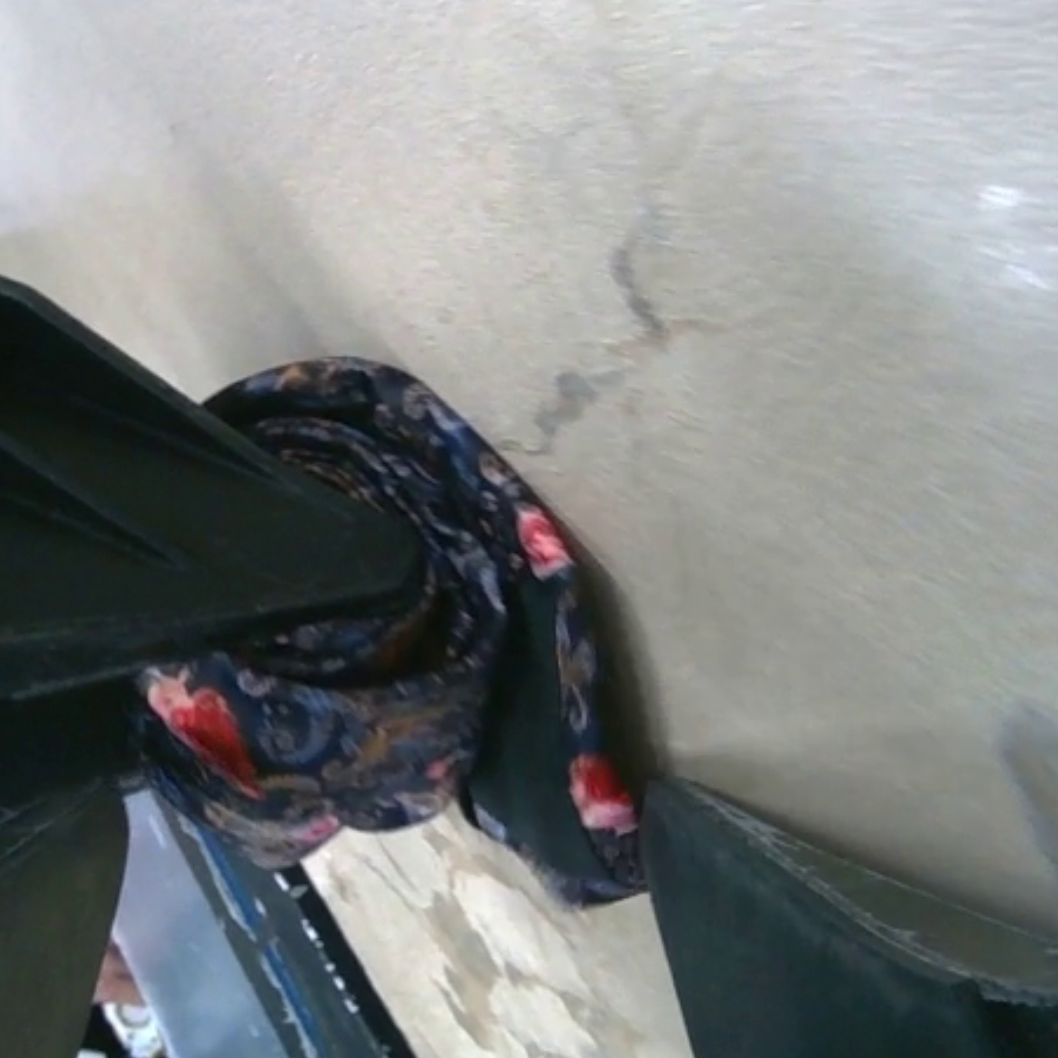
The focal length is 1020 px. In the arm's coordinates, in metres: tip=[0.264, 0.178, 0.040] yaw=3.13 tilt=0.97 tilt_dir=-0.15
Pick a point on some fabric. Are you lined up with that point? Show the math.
Fabric: at (315, 730)
Going straight down, the gripper lands at: (530, 713)
Error right in the picture ≈ -0.009 m
Error up in the picture ≈ 0.008 m
Picture right, in the arm's axes = (cos(yaw), sin(yaw)) = (cos(3.13), sin(3.13)) = (-1.000, 0.012)
Picture up, in the arm's axes = (-sin(yaw), cos(yaw)) = (-0.012, -1.000)
Move = error right × picture right + error up × picture up = -0.009 × (-1.000, 0.012) + 0.008 × (-0.012, -1.000) = (0.009, -0.008) m
Goal = tip + move = (0.264, 0.178) + (0.009, -0.008) = (0.273, 0.170) m
Length of the move = √(0.009² + (-0.008)²) = 0.012 m
Lined up (within 0.02 m)? 0.012 < 0.02, so yes
